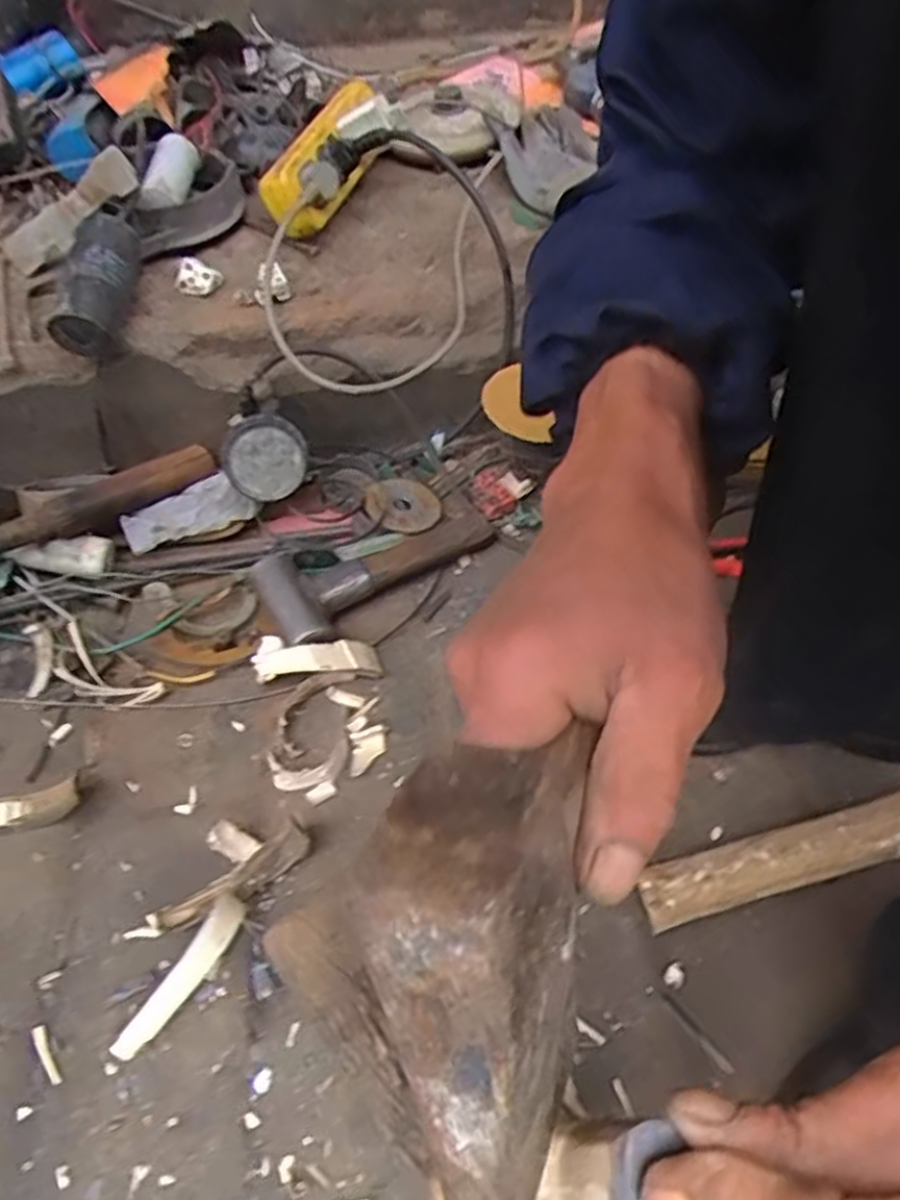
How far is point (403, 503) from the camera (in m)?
0.686
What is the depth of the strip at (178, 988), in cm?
46.8
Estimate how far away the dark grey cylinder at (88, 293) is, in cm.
62.5
